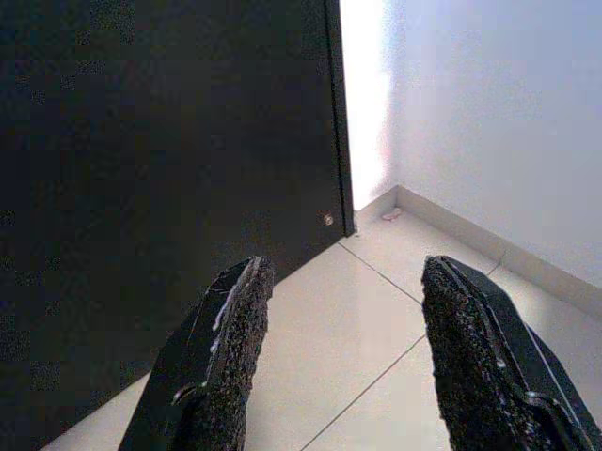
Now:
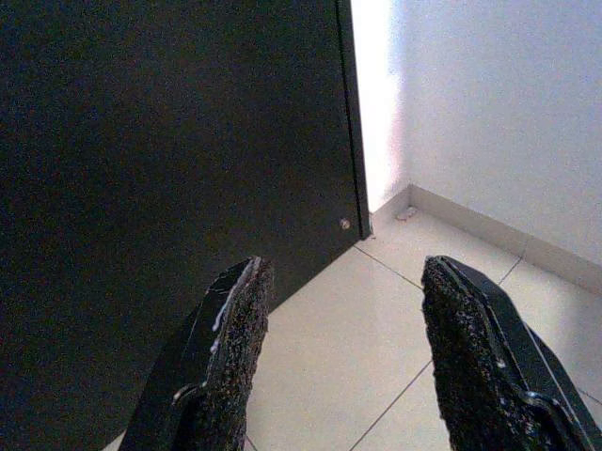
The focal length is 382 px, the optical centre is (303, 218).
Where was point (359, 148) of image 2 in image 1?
[346, 146]
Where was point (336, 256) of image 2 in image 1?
[319, 251]
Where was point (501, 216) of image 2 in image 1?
[484, 221]
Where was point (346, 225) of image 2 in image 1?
[330, 222]
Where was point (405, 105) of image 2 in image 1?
[395, 106]
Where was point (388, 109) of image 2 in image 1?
[378, 108]
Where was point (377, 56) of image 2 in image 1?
[368, 55]
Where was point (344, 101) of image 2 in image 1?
[332, 97]
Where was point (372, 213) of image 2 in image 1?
[356, 211]
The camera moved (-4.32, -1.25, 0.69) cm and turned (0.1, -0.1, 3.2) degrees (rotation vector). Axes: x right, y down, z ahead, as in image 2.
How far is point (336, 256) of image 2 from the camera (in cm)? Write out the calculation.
Same point in image 1: (319, 251)
Lens distortion: small
With the camera's turn undone = (319, 251) rotated by (-0.1, 0.1, -3.2) degrees = (322, 251)
Shift in x = 322 - 336 = -14 px
Pixels from centre = 322 - 303 = 19 px
Depth = (focal length · move right - pixels from centre · move ahead) / shift = (382 · (-4.32) - 19 · 0.69) / (-14) = (-1650.24 - 13.11) / (-14) = -1663.35 / (-14) = 118.8 cm
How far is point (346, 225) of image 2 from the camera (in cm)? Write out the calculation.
Same point in image 1: (330, 222)
Lens distortion: small
With the camera's turn undone = (330, 222) rotated by (-0.1, 0.1, -3.2) degrees = (331, 221)
Shift in x = 331 - 346 = -15 px
Pixels from centre = 331 - 303 = 28 px
Depth = (focal length · move right - pixels from centre · move ahead) / shift = (382 · (-4.32) - 28 · 0.69) / (-15) = (-1650.24 - 19.32) / (-15) = -1669.56 / (-15) = 111.3 cm
